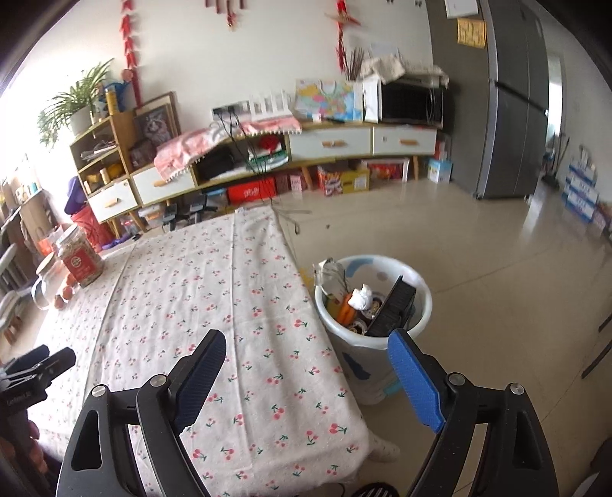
Quick one: depth of pixel 419,125? Reply in plain English.
=> Maybe 45.1 in.
How much is the distance from pixel 419,125 to pixel 398,352? Reply in plain English.
=> My estimate is 60.9 in.
Give me the range from the camera to pixel 397,312. Reply in plain English.
=> It's roughly 12.7 in from the lens.
Give me the depth of pixel 179,397. Reply in plain English.
=> 2.5 in or so.
how far pixel 181,209 from pixel 179,397
Reply in plain English.
=> It comes to 55.0 in.
Distance from camera to pixel 181,209 minus distance to pixel 199,287: what is it? Reply in plain English.
=> 32.4 in, approximately.
What depth does the camera see pixel 281,113 at? Reply in plain English.
=> 44.9 in, roughly.
Camera distance of pixel 398,352? Reply in plain English.
=> Maybe 3.9 in.
